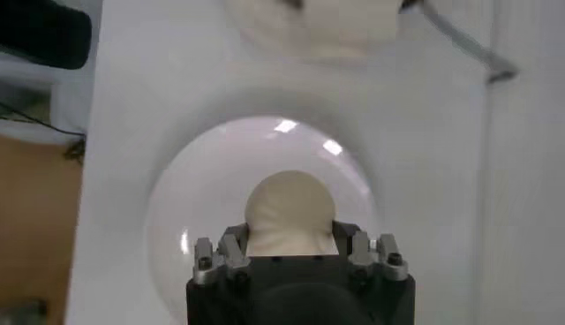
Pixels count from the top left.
the plate near [203, 186] camera depth (centimetres) = 39.6
depth at the surface at [282, 96] (centimetres) = 42.4
the surface at [321, 154] camera distance (centimetres) = 41.2
